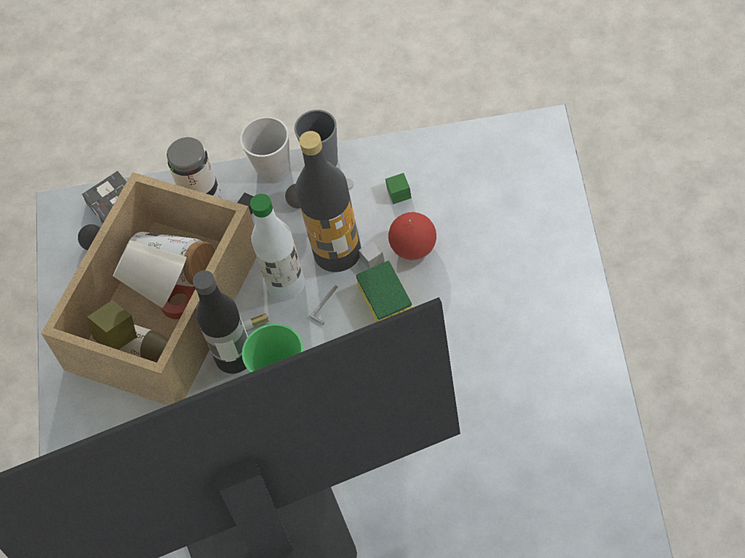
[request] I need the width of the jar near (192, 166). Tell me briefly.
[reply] The width of the jar near (192, 166) is 0.2 ft.
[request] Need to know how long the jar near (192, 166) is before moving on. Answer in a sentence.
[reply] In real life, the jar near (192, 166) is about 0.3 ft long.
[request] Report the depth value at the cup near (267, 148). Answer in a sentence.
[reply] Relative to the camera, the cup near (267, 148) sits at a depth of 8.2 ft.
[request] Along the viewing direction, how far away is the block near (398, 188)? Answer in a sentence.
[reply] The image puts the block near (398, 188) at a depth of 7.9 ft.
